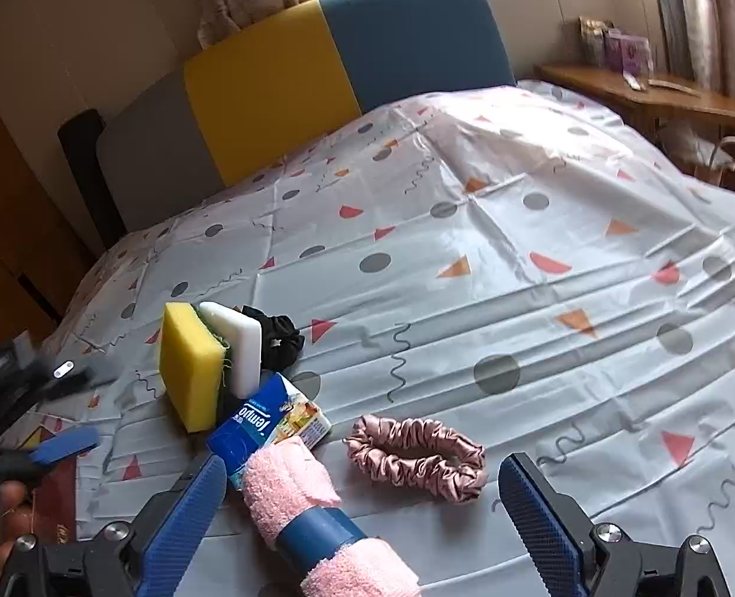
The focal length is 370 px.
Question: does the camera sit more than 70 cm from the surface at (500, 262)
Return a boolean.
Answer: false

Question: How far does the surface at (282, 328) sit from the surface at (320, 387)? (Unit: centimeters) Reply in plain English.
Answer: About 5.2 cm.

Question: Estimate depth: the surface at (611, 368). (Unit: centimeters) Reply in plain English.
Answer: I'd estimate 19.3 cm.

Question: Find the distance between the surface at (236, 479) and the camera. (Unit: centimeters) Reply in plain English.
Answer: Approximately 19.0 cm.

